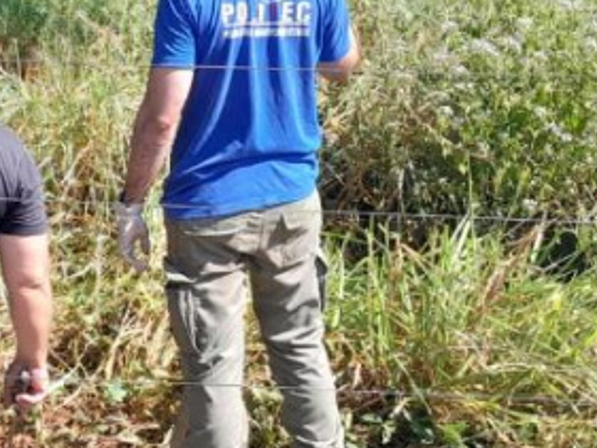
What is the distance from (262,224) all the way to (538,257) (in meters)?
1.81

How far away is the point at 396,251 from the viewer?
5500mm

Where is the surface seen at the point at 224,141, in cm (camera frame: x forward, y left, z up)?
(408, 20, 23)

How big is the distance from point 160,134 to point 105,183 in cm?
180

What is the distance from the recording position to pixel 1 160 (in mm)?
3334

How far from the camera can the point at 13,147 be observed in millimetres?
3376

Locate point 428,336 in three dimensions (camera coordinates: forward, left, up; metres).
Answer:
(4.90, -0.41, -0.36)

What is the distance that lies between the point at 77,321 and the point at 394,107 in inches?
62.6

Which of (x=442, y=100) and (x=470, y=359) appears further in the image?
(x=442, y=100)

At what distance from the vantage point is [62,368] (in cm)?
501

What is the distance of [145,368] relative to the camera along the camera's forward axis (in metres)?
4.98

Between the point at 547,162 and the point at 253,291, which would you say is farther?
the point at 547,162

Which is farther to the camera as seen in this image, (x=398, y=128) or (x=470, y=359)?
(x=398, y=128)

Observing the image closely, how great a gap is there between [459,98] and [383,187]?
44 cm

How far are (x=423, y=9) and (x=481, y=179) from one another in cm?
151

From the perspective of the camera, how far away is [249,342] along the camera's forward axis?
16.7 ft

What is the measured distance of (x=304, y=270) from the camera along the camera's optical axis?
425 centimetres

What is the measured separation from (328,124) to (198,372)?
199 cm

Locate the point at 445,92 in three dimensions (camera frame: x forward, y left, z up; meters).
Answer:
(5.70, -0.53, 0.49)

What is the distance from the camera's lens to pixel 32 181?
341 centimetres

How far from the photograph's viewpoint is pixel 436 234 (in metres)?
5.52
